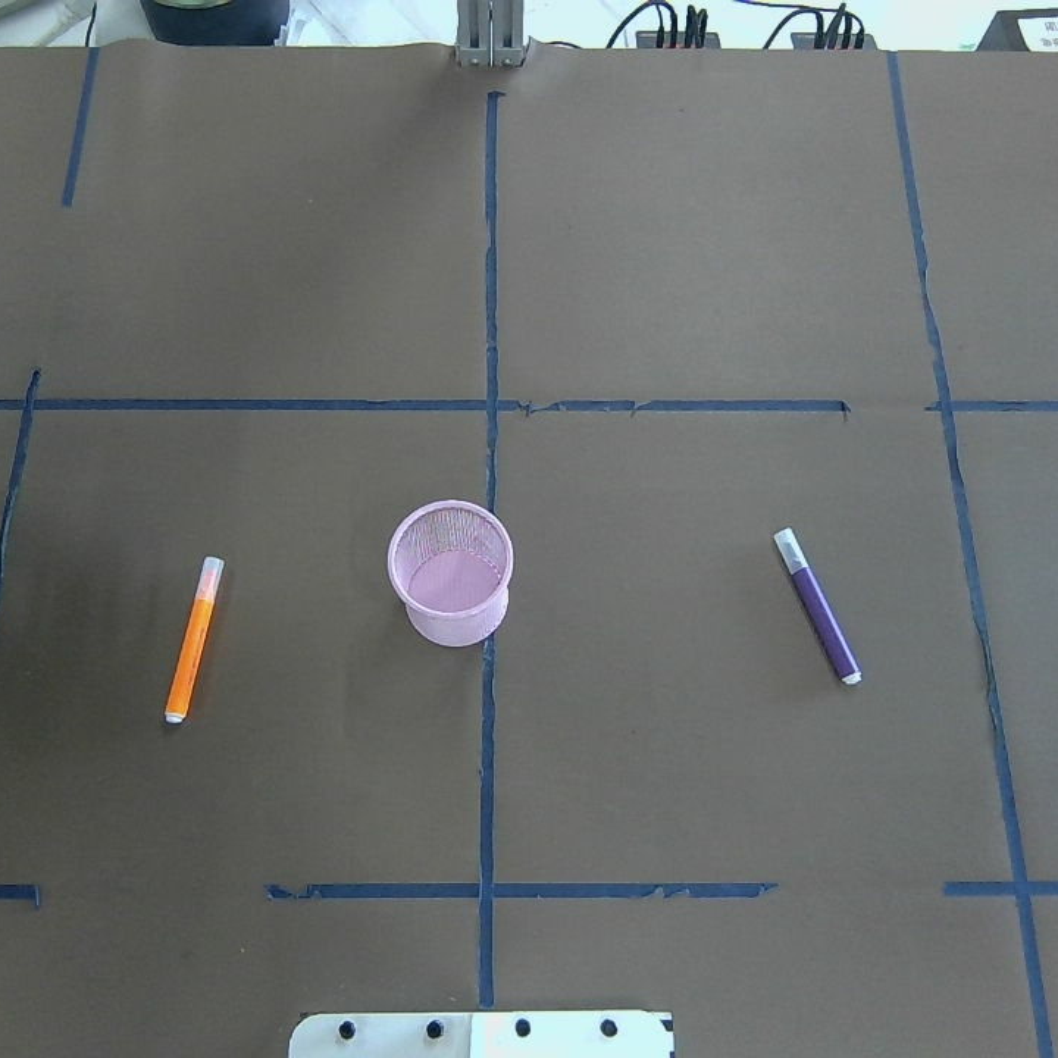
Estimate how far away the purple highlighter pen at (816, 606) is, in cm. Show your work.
Actual span: about 13.6 cm
Edges: (780, 529), (853, 684)
Apparent span = sqrt((853 - 780)^2 + (684 - 529)^2) = 171 px
Focal length: about 1030 px
Depth = focal length * actual span / apparent span = 1030 * 13.6 / 171 = 81.9 cm
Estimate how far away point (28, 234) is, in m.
0.959
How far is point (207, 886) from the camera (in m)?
0.758
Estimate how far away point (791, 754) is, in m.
0.794
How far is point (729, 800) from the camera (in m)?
0.784
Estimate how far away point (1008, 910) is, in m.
0.757
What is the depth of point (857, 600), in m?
0.837
